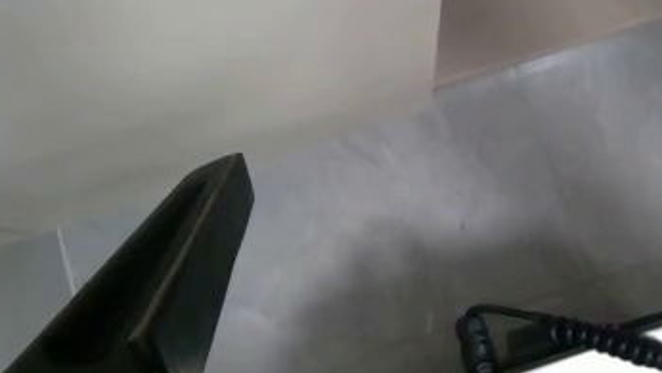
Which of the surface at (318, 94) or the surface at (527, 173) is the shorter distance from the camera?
the surface at (318, 94)
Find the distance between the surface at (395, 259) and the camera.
27.2 inches
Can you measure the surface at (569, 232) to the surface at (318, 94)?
13.8 inches
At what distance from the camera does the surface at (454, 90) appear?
27.6 inches
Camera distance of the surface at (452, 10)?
25.1 inches
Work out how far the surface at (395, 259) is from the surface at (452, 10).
10.7 inches
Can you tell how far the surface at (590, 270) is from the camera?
26.6 inches
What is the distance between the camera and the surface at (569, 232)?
26.8 inches
